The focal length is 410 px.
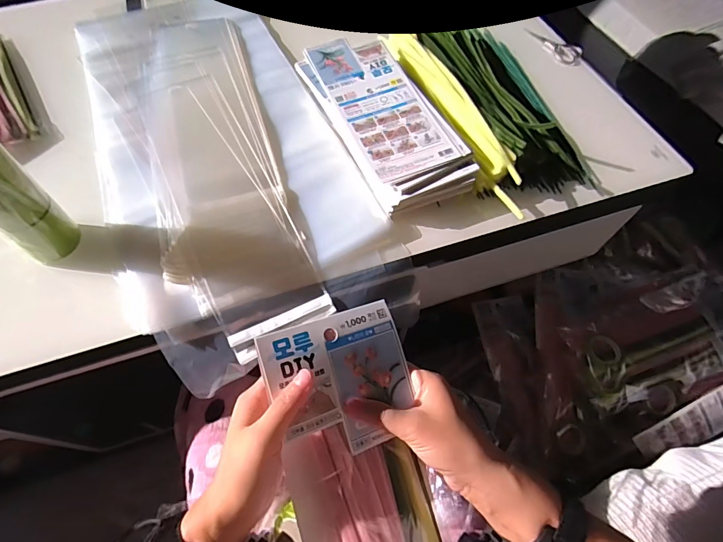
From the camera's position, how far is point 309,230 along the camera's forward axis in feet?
1.62

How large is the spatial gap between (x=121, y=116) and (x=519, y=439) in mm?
884

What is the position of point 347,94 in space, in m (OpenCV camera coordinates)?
(-0.020, -0.244, 0.560)

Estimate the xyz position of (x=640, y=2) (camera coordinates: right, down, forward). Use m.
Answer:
(0.775, -0.751, 1.165)

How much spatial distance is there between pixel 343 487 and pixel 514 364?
25.63 inches

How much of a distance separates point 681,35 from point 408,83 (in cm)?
91.2

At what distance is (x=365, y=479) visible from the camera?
0.986 feet

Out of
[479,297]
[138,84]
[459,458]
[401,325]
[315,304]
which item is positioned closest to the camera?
[459,458]

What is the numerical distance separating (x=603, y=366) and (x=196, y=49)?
857 mm

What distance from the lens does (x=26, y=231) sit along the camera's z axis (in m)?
0.42

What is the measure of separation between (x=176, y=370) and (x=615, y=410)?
666 mm

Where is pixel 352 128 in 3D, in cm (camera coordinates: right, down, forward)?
(-1.3, -18.5, 52.8)

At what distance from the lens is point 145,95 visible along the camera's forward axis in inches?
24.28

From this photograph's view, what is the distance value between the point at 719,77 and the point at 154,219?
1242 millimetres

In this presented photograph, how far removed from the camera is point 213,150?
21.29 inches

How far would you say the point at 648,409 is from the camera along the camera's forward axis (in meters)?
0.71

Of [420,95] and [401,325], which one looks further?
[401,325]

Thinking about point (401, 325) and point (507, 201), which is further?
point (401, 325)

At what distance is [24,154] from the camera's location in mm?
562

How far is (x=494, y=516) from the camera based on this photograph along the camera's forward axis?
0.30 m

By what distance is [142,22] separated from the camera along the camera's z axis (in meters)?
0.72

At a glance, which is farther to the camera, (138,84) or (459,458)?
(138,84)

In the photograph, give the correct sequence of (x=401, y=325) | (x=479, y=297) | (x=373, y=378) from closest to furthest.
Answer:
(x=373, y=378)
(x=401, y=325)
(x=479, y=297)
